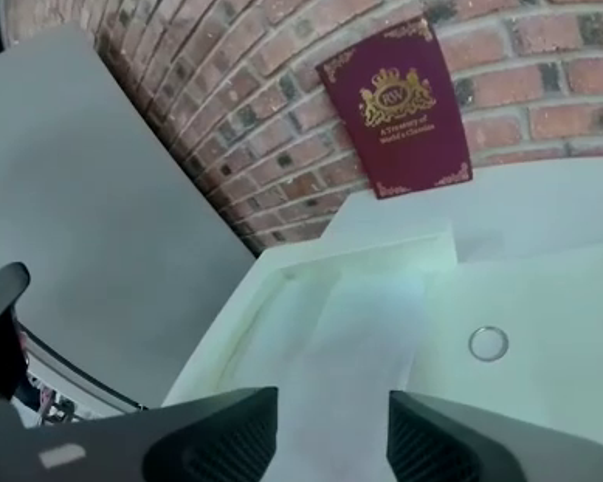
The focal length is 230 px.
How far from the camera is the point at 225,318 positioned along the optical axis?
0.250 metres

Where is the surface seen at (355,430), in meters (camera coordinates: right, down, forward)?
(0.035, 0.132, 0.129)

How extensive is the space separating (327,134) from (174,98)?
39.9cm

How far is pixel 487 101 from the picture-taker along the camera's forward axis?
0.238m

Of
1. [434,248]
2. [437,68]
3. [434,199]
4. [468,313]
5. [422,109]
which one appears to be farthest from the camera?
[434,199]

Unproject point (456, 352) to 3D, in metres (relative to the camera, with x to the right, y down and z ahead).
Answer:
(0.112, 0.079, 0.135)

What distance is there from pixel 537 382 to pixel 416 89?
0.320 m

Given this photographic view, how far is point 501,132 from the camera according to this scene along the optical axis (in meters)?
0.250

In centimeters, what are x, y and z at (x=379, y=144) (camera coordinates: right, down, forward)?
(10.7, -14.1, 31.9)

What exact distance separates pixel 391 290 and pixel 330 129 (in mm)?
309

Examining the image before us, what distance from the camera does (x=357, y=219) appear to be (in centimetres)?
37.0

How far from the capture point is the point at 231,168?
0.587m

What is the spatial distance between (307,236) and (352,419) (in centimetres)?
50.7

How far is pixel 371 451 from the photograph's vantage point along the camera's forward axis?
11.2cm

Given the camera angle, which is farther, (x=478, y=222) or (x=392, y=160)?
(x=392, y=160)

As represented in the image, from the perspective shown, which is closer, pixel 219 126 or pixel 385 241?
pixel 385 241

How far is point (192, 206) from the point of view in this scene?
58.2 cm

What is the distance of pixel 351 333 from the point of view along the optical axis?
7.65 inches

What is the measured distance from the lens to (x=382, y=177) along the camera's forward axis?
0.348 meters

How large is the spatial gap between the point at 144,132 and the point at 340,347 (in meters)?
0.629

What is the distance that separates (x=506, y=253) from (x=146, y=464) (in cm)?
26.8

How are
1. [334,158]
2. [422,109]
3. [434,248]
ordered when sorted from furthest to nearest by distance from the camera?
1. [334,158]
2. [422,109]
3. [434,248]

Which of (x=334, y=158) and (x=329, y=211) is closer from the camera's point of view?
(x=334, y=158)
